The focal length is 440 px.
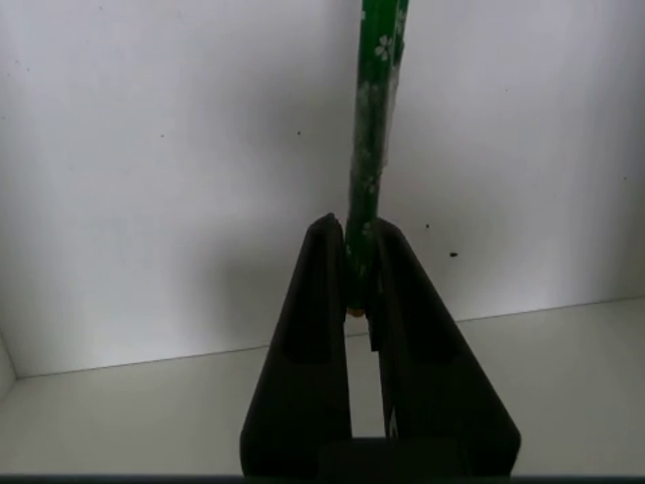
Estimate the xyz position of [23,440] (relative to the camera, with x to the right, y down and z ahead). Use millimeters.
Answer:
(-105, 70, 152)

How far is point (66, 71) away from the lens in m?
0.135

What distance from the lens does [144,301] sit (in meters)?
0.169

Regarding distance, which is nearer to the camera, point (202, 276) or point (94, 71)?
point (94, 71)

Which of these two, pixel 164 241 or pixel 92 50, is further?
pixel 164 241

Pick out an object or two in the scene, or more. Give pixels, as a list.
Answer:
- green chopstick (374,109)

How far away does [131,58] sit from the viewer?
134mm

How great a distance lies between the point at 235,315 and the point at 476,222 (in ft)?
0.330

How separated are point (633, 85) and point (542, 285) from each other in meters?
0.082

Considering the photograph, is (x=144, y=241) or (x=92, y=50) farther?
(x=144, y=241)

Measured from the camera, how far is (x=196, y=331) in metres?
0.176

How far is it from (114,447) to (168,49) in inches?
5.28

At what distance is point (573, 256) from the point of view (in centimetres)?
17.8

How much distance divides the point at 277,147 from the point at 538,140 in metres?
0.094

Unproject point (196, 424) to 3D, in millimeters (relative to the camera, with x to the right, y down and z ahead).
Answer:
(-45, 66, 157)

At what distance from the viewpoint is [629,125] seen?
15.9 centimetres

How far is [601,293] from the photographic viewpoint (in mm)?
188

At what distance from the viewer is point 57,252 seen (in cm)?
15.9
